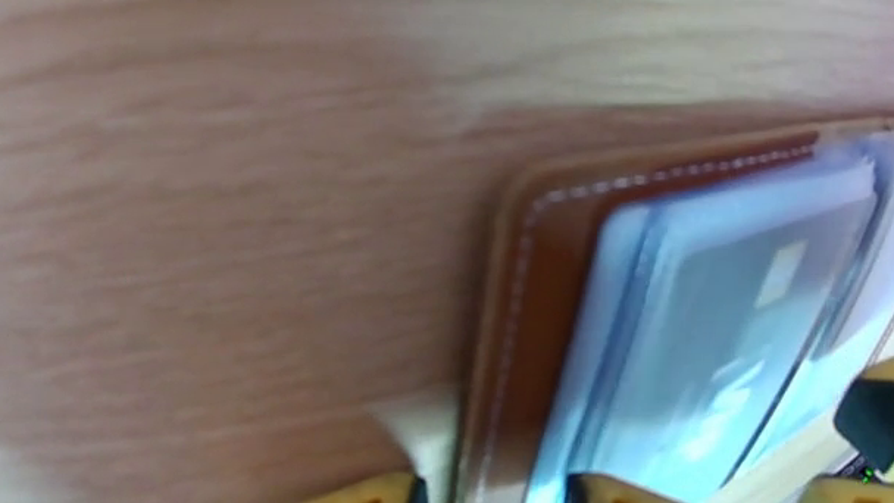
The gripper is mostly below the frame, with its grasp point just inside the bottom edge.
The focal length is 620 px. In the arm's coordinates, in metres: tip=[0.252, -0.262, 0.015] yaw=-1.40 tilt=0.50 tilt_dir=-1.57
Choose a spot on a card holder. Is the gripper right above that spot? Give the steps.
Card holder: at (555, 212)
Spot straight below the gripper: (499, 495)
Error right in the image ≈ 0.006 m
Error up in the image ≈ 0.052 m
Image right, in the arm's axes = (cos(yaw), sin(yaw)) = (cos(-1.40), sin(-1.40)) = (0.170, -0.985)
Image up, in the arm's axes = (-sin(yaw), cos(yaw)) = (0.985, 0.170)
Move = error right × image right + error up × image up = 0.006 × (0.170, -0.985) + 0.052 × (0.985, 0.170) = (0.052, 0.003) m
Target = tip + move = (0.252, -0.262) + (0.052, 0.003) = (0.304, -0.259) m
Distance to move = √(0.052² + 0.003²) = 0.052 m
Lined up (within 0.02 m)? 0.052 ≥ 0.02, so no
